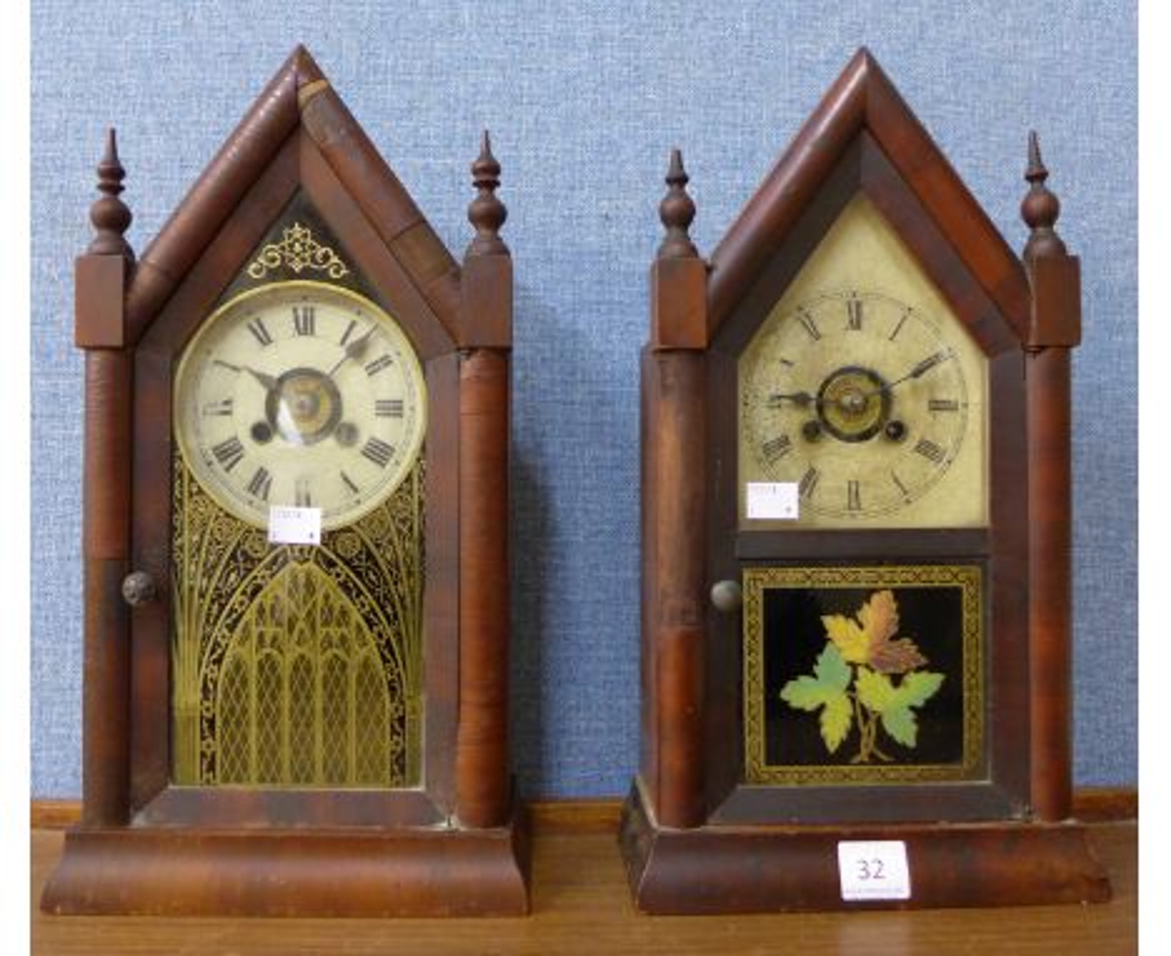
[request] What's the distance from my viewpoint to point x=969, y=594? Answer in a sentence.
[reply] It's roughly 37.7 inches from the lens.
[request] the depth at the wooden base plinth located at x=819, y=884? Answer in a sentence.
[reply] That's 36.8 inches.
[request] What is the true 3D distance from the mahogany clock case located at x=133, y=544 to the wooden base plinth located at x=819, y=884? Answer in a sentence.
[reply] It's about 17.4 inches.
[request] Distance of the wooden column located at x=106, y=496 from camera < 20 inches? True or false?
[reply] false
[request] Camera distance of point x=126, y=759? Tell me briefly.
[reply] Depth: 37.0 inches.
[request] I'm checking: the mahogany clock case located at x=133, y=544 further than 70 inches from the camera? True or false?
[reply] false
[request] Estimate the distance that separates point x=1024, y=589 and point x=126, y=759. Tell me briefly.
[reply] Around 20.9 inches.
